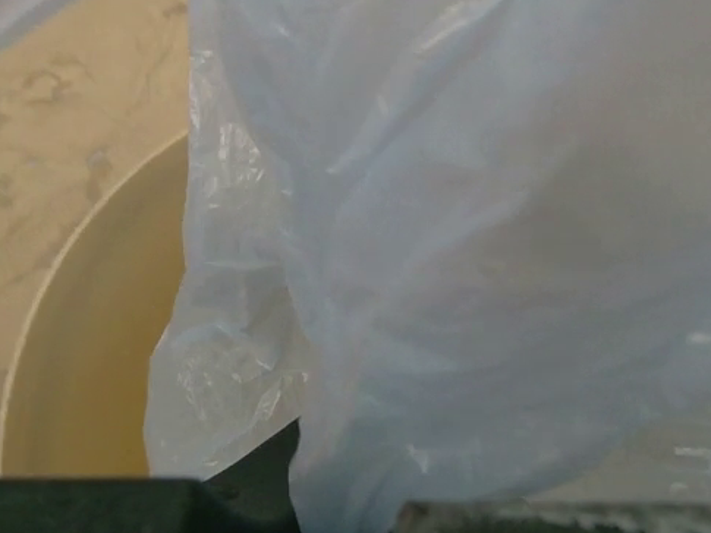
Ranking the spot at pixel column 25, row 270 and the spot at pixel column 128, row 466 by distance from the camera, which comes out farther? the spot at pixel column 25, row 270
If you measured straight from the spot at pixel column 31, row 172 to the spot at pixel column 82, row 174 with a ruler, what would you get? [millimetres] 38 millimetres
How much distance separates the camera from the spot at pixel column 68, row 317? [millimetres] 205 millimetres
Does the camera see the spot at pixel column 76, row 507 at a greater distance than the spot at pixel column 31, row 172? no
